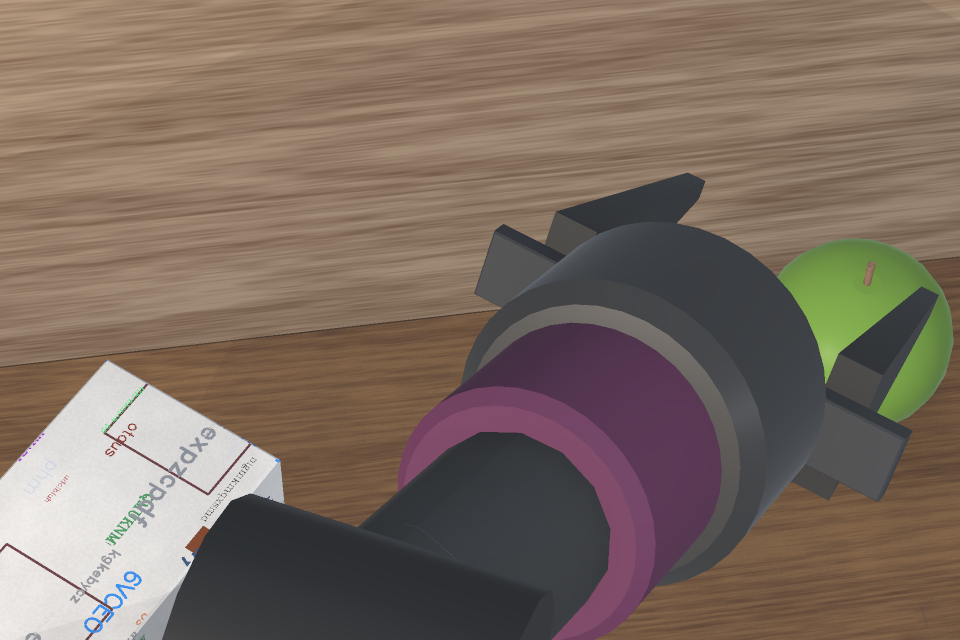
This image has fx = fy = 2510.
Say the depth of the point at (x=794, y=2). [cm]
101.3

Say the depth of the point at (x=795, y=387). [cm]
55.7

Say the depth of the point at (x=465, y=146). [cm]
105.7

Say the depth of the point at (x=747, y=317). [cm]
55.1

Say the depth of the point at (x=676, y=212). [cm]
66.2

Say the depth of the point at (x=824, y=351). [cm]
80.1

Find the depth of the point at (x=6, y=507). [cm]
73.1

